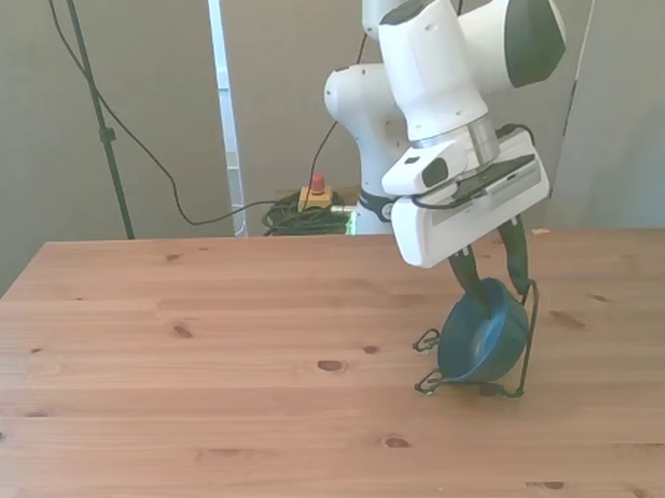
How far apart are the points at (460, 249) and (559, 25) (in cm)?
24.7
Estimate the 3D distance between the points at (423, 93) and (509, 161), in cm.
13.8
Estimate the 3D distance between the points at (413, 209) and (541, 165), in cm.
18.4
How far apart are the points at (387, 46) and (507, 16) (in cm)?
13.5
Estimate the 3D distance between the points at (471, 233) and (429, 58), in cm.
18.8
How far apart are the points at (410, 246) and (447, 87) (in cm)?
16.2
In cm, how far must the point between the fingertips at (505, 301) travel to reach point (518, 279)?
3.2
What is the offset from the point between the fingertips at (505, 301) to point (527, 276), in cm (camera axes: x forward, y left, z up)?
-0.4, -2.4, 3.0
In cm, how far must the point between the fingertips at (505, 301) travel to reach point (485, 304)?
4.0
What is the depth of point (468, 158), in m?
0.59
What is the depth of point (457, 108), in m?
0.58
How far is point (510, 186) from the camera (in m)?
0.64
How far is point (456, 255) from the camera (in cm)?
63.2
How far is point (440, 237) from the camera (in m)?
0.61
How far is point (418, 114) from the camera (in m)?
0.59
